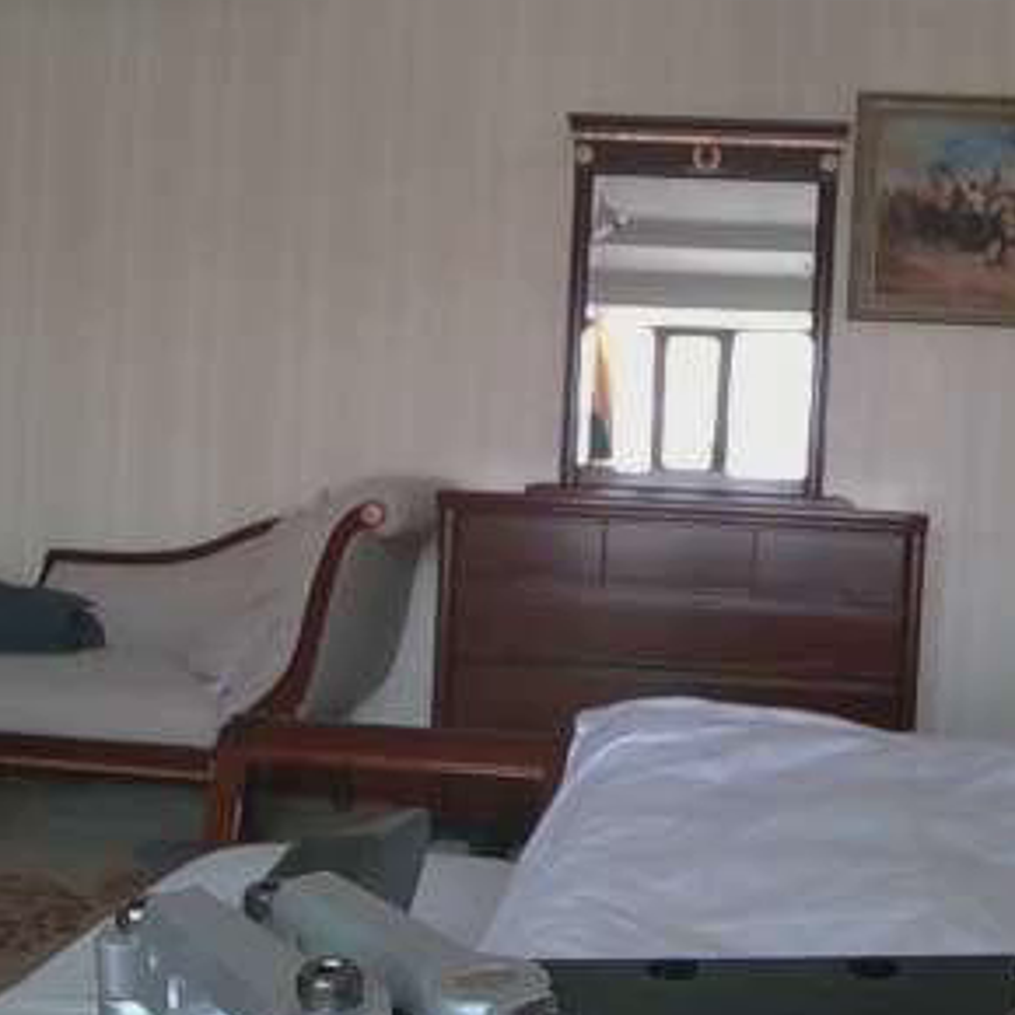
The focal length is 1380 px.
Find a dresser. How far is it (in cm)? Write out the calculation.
Position in the image: (582, 600)
Edges: (439, 609), (918, 609)
Size in pixels = 918 − 439 = 479 px
Real size ≈ 114.2 cm
Distance = focal length × real size / size in pixels = 1380 × 114.2 / 479 = 329.0 cm
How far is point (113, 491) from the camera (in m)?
3.843
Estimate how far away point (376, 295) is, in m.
3.789
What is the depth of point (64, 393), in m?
3.843
